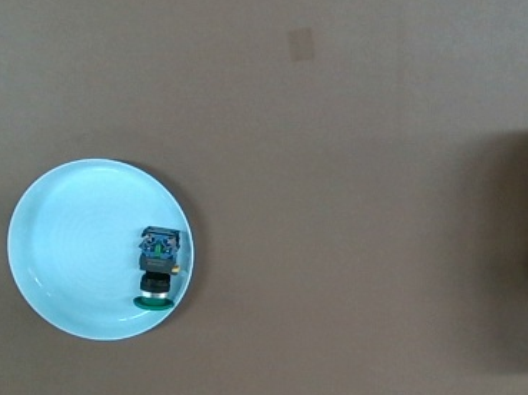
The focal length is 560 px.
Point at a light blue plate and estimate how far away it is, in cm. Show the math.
Pixel: (80, 219)
Edges: (7, 249), (192, 249)
Apparent size = 192 − 7 = 185 px
True size ≈ 18.2 cm
Distance = focal length × true size ÷ apparent size = 560 × 18.2 ÷ 185 = 55.1 cm
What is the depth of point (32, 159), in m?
0.55
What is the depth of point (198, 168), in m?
0.55
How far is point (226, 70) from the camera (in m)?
0.53
